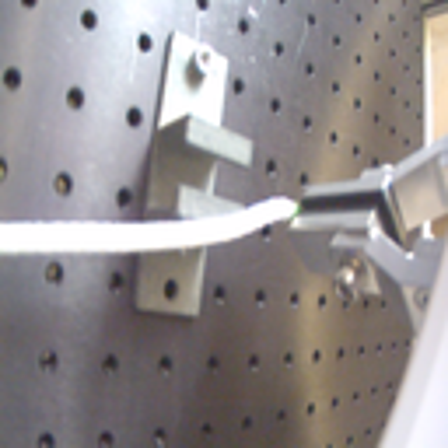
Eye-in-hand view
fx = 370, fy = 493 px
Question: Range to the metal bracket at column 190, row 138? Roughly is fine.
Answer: 12 cm from the camera.

